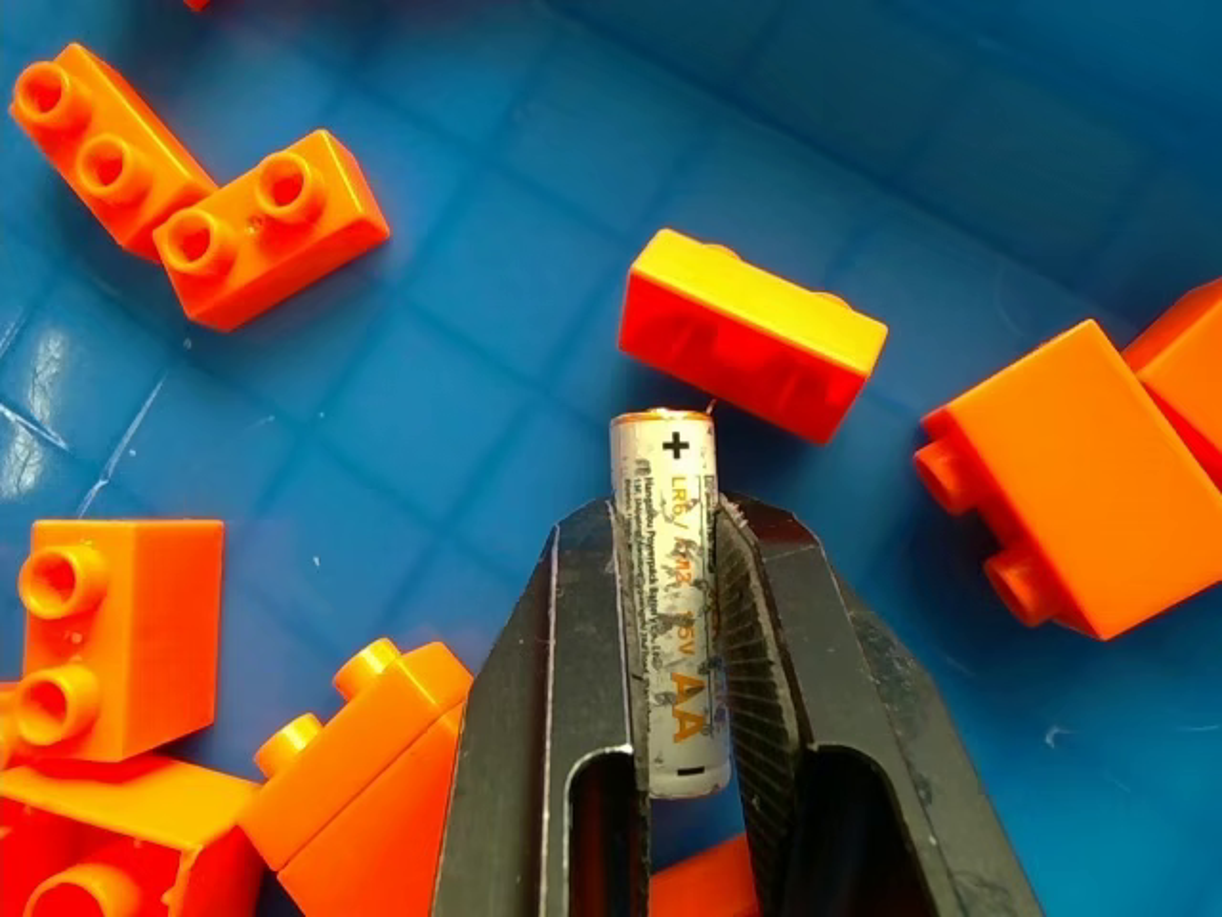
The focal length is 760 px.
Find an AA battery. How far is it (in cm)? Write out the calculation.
Position in the image: (665, 610)
Endpoints: (661, 409), (681, 798)
Apparent size = sqrt((681 - 661)**2 + (798 - 409)**2) = 390 px
Physical size ~ 4.6 cm
Distance = focal length * physical size / apparent size = 760 * 4.6 / 390 = 9.0 cm
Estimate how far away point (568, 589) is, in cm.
7.6
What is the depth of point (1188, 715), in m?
0.098
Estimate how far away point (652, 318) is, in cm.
10.0
